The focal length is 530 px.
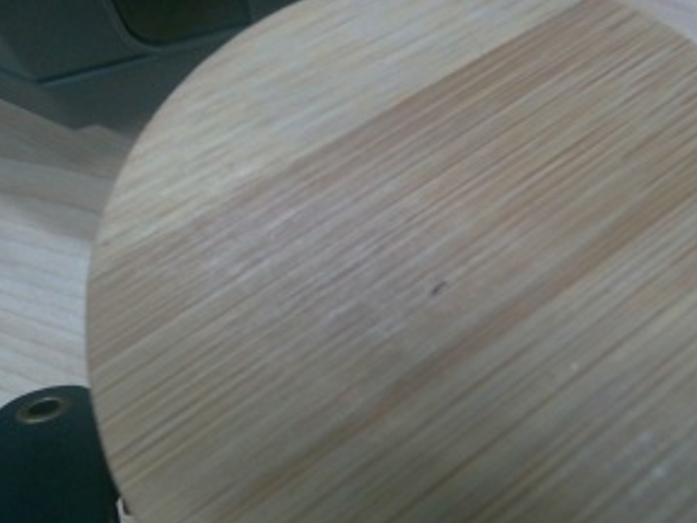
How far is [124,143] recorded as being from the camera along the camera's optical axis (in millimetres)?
200

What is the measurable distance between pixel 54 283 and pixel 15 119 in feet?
0.24

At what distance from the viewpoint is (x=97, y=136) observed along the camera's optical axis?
201 millimetres

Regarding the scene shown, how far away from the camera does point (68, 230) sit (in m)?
0.19

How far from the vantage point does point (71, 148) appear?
0.656 ft

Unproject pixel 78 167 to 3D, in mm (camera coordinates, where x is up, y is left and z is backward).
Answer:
(35, 99, -196)

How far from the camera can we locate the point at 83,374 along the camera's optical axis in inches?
6.58

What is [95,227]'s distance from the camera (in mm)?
187

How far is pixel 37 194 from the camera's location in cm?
19.3

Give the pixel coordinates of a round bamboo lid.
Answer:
(488, 285)

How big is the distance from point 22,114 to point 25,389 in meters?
0.11

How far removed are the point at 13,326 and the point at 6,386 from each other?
2.0 cm

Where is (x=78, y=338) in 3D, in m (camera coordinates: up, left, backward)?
(-0.025, 0.087, -0.172)

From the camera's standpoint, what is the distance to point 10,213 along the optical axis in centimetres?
19.1
